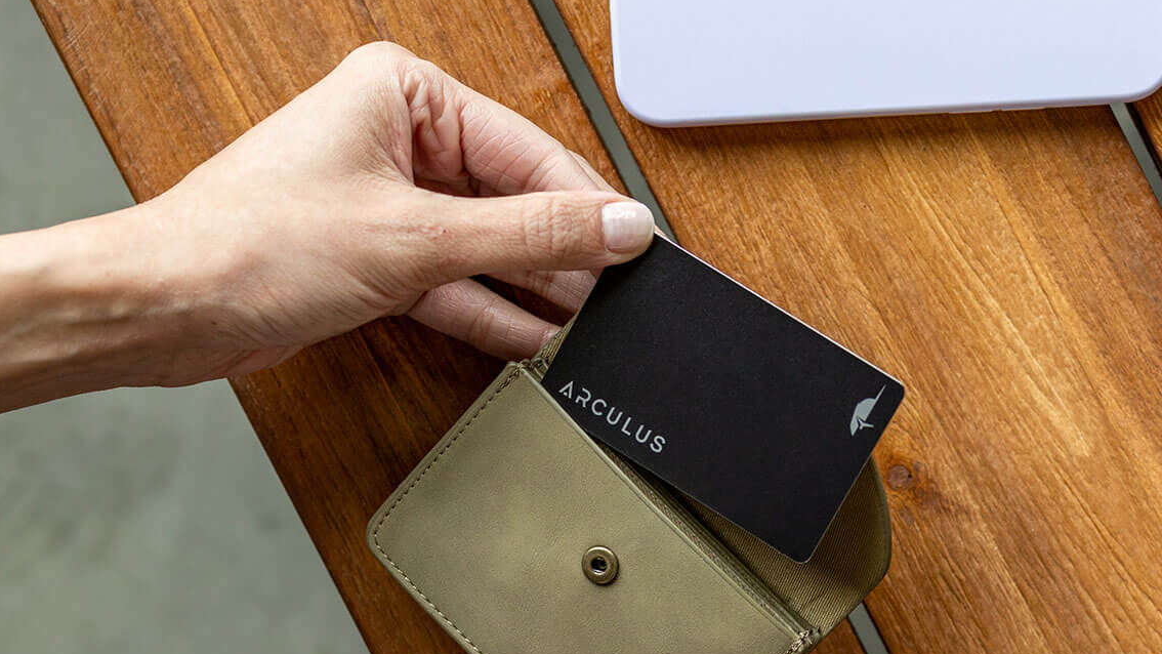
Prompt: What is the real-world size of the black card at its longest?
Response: 8 cm or so.

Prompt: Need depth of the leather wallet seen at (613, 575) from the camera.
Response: Its depth is about 50 cm.

